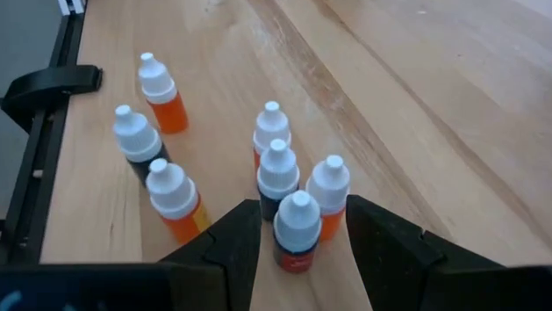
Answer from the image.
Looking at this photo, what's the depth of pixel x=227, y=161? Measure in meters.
0.164
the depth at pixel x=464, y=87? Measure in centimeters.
20.4
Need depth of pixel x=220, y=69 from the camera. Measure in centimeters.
21.9
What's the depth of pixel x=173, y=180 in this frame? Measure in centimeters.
10.8
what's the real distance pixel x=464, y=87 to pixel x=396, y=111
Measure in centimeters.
6.2
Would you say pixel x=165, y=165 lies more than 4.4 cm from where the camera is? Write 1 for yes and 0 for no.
1
